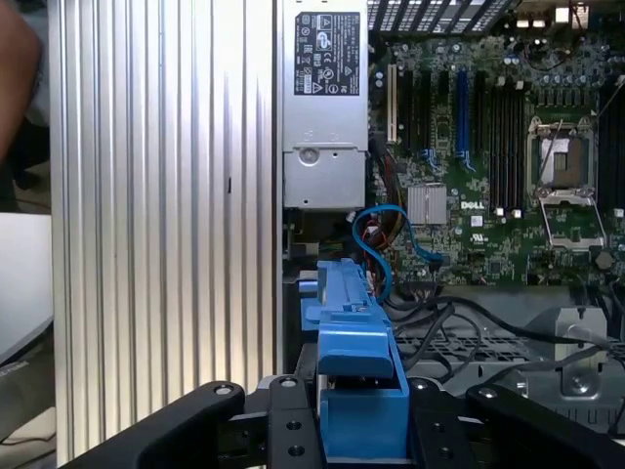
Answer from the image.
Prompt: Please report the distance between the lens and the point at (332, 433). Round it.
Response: 0.10 m

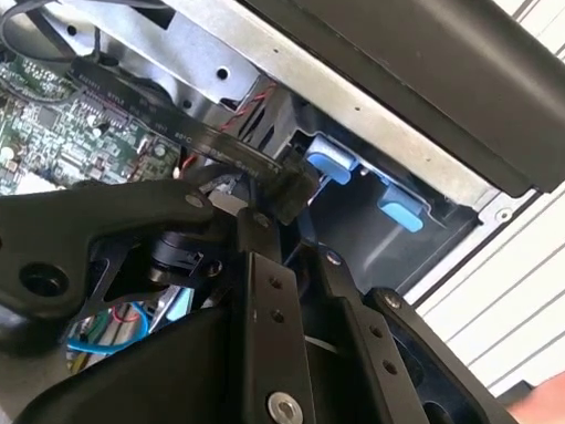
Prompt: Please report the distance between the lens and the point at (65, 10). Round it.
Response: 0.26 m

